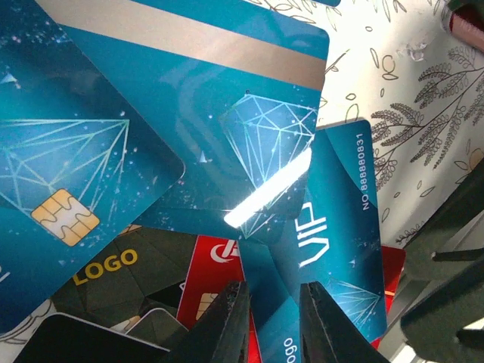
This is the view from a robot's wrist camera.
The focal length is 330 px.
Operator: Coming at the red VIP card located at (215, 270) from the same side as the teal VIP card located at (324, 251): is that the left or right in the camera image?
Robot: right
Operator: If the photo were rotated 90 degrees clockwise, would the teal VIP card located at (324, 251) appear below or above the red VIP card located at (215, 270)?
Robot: below
